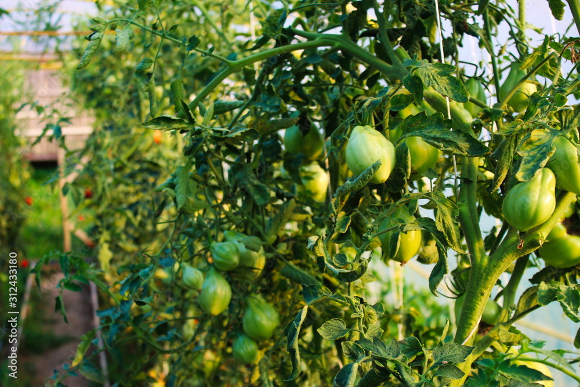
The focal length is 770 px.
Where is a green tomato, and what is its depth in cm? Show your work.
Pixel: (530, 201)
Opposite edges: (510, 224), (554, 176)
Apparent span = √((554 - 510)² + (224 - 176)²) = 65 px
Physical span ≈ 7.1 cm
Distance = focal length · physical span / apparent span = 770 · 7.1 / 65 = 84.1 cm
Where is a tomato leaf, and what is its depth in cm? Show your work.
Pixel: (442, 134)
Opposite edges: (404, 119), (489, 152)
Apparent span = √((489 - 404)² + (152 - 119)²) = 91 px
Physical span ≈ 10.1 cm
Distance = focal length · physical span / apparent span = 770 · 10.1 / 91 = 85.5 cm
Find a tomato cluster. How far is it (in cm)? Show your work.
Pixel: (223, 290)
Opposite edges: (218, 242), (256, 359)
Apparent span = √((256 - 218)² + (359 - 242)²) = 123 px
Physical span ≈ 18.0 cm
Distance = focal length · physical span / apparent span = 770 · 18.0 / 123 = 112.7 cm
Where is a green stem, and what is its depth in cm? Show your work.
Pixel: (252, 61)
Opposite edges: (189, 104), (325, 39)
Apparent span = √((325 - 189)² + (104 - 39)²) = 151 px
Physical span ≈ 20.0 cm
Distance = focal length · physical span / apparent span = 770 · 20.0 / 151 = 102.0 cm
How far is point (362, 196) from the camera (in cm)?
94.3
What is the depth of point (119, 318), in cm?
123.0
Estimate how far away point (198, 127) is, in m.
1.004
